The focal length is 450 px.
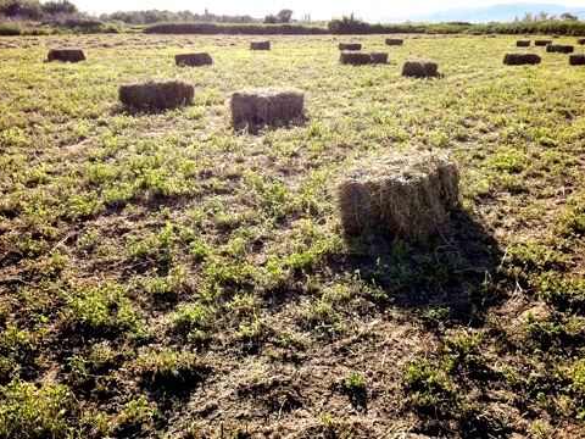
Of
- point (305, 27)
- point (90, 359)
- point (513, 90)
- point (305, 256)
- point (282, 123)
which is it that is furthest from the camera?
point (305, 27)

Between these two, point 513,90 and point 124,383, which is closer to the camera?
point 124,383

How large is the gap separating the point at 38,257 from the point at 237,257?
2.63m

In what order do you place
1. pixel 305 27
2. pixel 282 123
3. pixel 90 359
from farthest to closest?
pixel 305 27 → pixel 282 123 → pixel 90 359

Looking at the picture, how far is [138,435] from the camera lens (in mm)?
3629

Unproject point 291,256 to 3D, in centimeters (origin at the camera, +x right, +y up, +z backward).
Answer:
(-1, -49, -587)

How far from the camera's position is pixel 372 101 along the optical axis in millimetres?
13914

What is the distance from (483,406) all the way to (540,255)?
2843 mm

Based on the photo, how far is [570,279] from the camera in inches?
208

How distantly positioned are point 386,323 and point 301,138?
656 centimetres

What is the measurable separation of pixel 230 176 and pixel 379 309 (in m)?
4.47

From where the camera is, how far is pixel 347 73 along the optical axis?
19094mm

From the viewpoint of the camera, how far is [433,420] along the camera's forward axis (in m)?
3.70

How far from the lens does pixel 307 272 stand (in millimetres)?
5734

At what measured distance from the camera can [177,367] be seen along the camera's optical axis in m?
4.23

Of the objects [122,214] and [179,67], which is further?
[179,67]

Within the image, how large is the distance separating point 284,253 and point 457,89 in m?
12.1

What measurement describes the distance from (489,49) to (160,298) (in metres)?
29.6

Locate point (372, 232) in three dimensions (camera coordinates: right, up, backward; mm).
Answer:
(1142, -183, -6430)

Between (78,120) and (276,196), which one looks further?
(78,120)

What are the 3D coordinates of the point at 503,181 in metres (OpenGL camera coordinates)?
(3.79, 0.69, -8.06)

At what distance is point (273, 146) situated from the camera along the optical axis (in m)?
9.97

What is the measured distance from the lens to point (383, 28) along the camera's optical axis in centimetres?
5125
